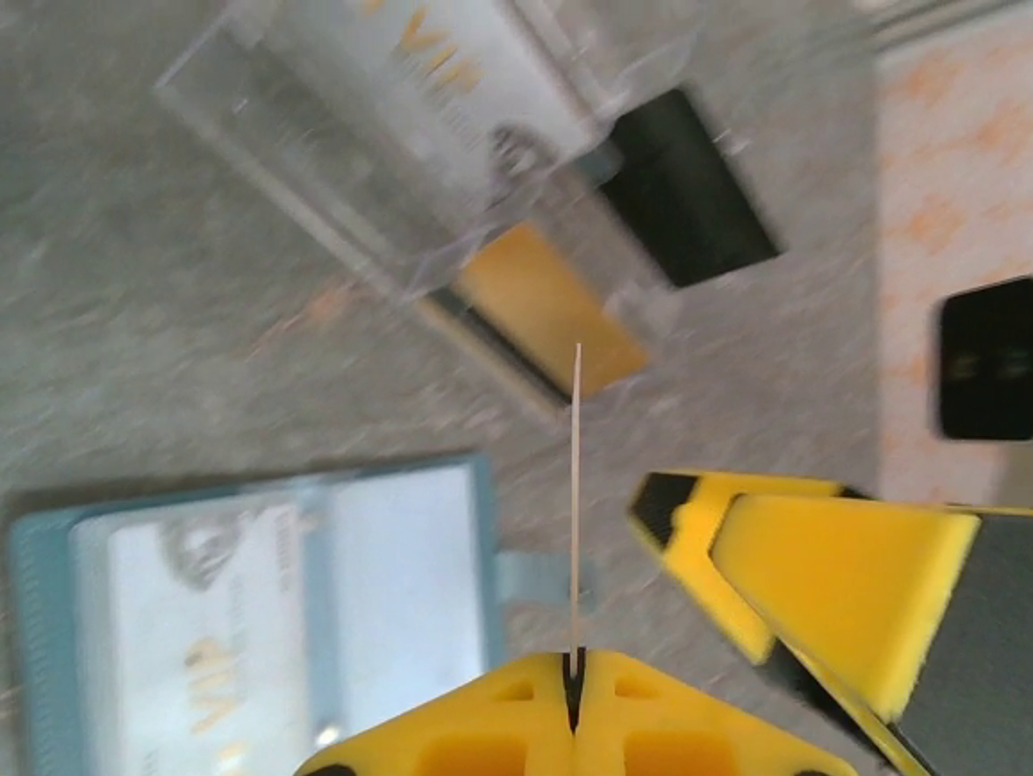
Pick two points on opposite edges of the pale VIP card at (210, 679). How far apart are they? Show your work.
Physical span ~ 5.3 cm
Opposite edges: (115, 685), (305, 674)
Apparent span = sqrt((305 - 115)**2 + (685 - 674)**2) = 190 px
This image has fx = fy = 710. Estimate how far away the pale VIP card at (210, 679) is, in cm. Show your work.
Depth = focal length * physical span / apparent span = 710 * 5.3 / 190 = 19.8 cm
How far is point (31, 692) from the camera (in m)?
0.180
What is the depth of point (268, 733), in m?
0.216
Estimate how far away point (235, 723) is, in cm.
20.8
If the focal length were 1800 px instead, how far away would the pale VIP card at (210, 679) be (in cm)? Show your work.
Depth = focal length * physical span / apparent span = 1800 * 5.3 / 190 = 50.2 cm
